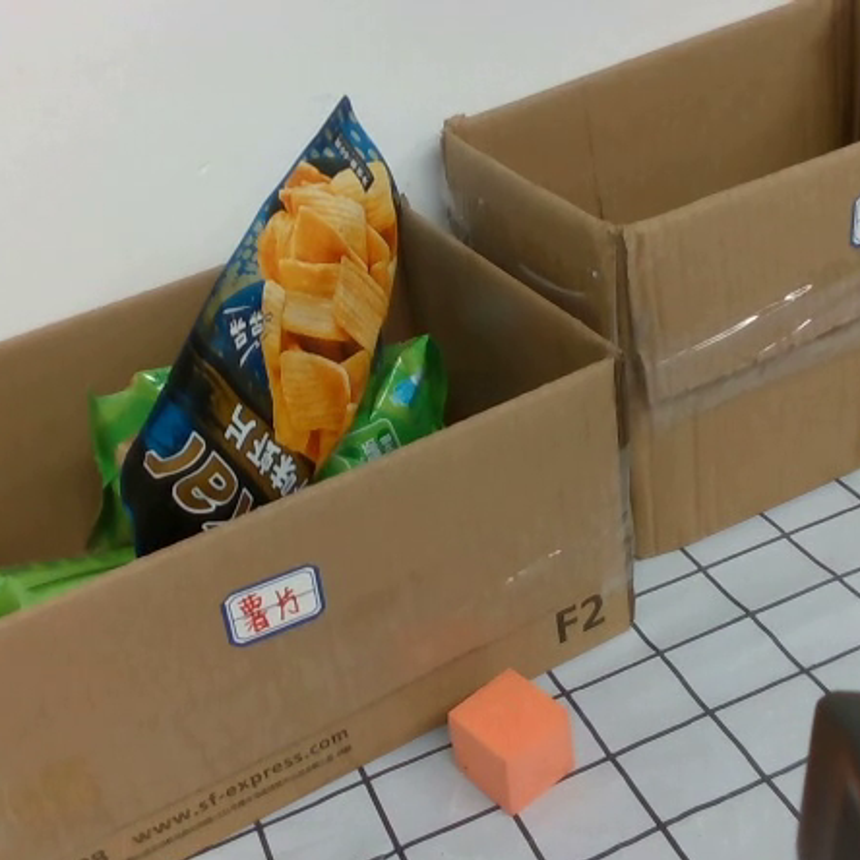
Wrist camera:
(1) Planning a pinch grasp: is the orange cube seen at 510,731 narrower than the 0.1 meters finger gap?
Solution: yes
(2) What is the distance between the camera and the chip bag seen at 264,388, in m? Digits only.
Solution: 0.458
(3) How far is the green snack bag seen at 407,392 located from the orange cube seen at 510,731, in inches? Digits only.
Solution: 6.4
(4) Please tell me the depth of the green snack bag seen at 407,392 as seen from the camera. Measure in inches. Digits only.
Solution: 21.2
